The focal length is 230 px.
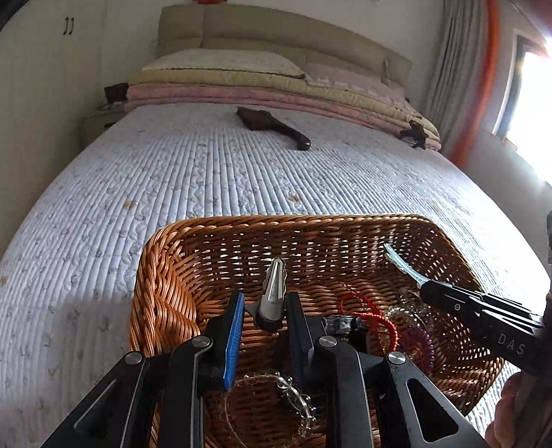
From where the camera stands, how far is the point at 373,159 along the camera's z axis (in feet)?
1.837

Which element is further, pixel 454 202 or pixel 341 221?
pixel 454 202

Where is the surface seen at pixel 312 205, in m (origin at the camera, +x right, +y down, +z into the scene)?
(0.052, -0.027, 0.314)

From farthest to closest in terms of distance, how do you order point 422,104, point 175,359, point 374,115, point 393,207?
1. point 422,104
2. point 374,115
3. point 393,207
4. point 175,359

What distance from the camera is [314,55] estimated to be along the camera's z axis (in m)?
1.193

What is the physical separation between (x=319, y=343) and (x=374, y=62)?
1912 millimetres

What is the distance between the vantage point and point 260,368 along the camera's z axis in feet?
0.419

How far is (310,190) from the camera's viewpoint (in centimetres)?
34.7

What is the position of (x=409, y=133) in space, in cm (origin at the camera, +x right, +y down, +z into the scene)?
(73.1, -50.3, 101.1)

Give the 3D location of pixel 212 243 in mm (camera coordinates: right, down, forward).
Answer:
(-46, 14, 158)

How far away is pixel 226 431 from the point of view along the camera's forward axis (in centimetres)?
9.0

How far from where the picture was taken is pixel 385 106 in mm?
976

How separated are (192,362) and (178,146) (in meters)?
0.424

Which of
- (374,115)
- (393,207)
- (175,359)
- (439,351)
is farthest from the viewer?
(374,115)

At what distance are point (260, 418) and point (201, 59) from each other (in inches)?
43.18

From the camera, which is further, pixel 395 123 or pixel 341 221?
pixel 395 123

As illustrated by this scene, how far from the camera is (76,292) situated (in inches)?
5.55

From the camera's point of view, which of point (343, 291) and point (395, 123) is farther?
point (395, 123)

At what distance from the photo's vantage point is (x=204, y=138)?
0.449 m

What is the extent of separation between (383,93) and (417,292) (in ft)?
3.986

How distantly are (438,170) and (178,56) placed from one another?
4.000ft

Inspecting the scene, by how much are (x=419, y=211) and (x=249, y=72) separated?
0.820m

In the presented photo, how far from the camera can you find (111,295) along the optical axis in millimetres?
153
